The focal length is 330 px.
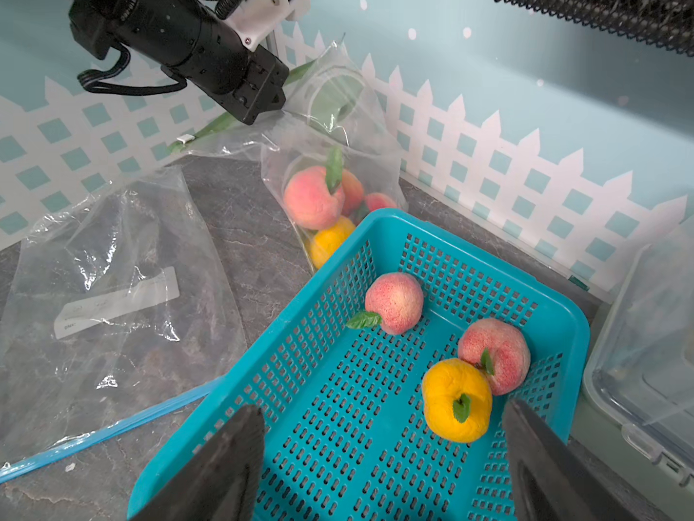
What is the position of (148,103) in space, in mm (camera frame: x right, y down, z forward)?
(-352, -265, 622)

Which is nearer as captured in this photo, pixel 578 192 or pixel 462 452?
pixel 462 452

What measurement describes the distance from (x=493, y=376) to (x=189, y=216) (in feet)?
1.619

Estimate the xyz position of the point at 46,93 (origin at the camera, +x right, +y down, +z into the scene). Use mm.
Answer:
(-437, -228, 521)

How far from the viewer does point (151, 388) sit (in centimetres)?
40.6

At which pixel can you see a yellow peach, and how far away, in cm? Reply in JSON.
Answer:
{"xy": [457, 401], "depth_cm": 32.0}

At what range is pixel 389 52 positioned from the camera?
517 millimetres

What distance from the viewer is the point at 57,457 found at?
37.2 cm

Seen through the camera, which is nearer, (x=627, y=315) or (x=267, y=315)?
(x=627, y=315)

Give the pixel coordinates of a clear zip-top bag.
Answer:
(341,130)

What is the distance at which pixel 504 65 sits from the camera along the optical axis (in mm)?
405

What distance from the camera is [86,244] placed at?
528 mm

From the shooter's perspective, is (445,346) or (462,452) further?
(445,346)

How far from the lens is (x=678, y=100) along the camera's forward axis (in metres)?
0.306

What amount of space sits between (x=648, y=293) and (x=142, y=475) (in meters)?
0.457

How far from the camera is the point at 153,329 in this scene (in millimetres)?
446

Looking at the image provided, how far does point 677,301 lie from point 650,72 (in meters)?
0.232

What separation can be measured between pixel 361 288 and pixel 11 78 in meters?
0.546

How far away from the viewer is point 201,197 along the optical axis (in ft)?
1.904
